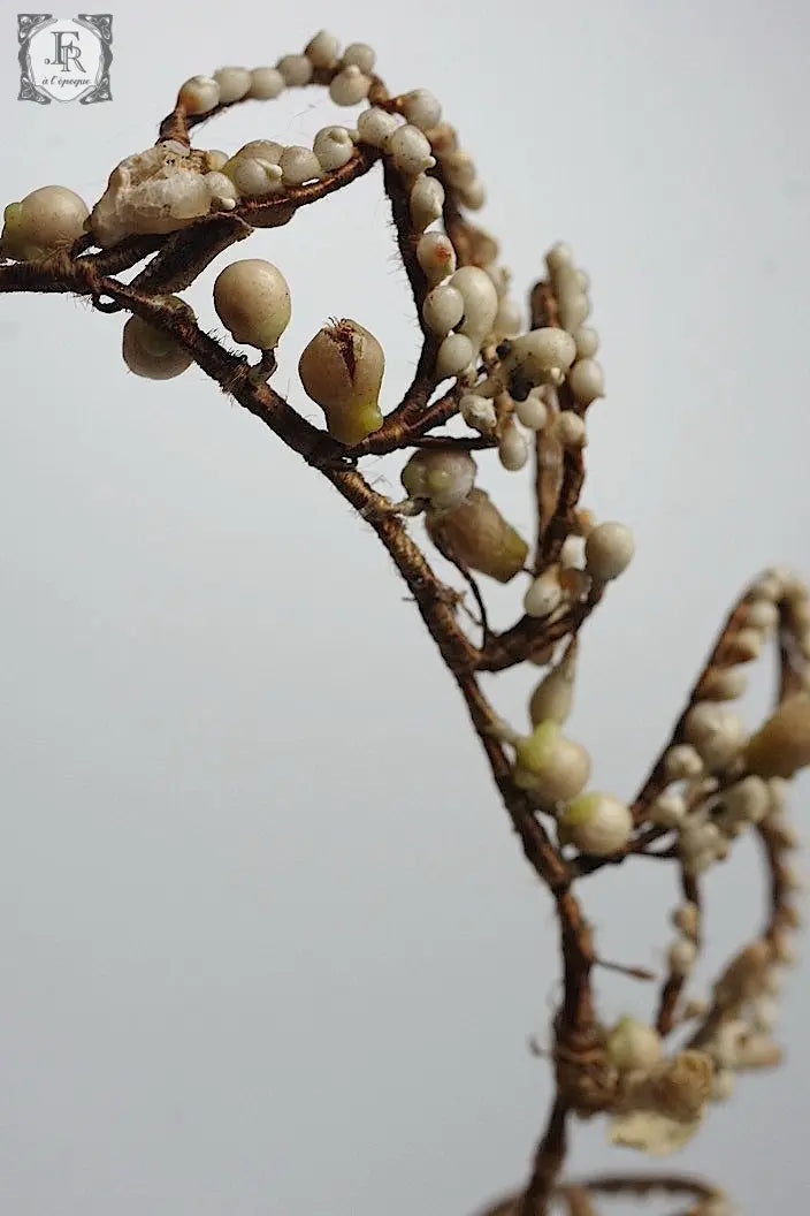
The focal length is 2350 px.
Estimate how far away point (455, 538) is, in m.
0.255
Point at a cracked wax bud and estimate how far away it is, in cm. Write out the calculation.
Location: (345, 378)
Edges: (335, 321), (356, 442)
Size in pixels = sqrt((356 - 335)**2 + (442 - 321)**2) = 123 px
Real size ~ 1.2 cm
Depth = focal length * real size / size in pixels = 2350 * 1.2 / 123 = 22.9 cm
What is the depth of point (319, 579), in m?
0.334
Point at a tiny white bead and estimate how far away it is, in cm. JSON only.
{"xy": [476, 301], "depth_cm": 23.2}
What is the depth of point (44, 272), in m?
0.224
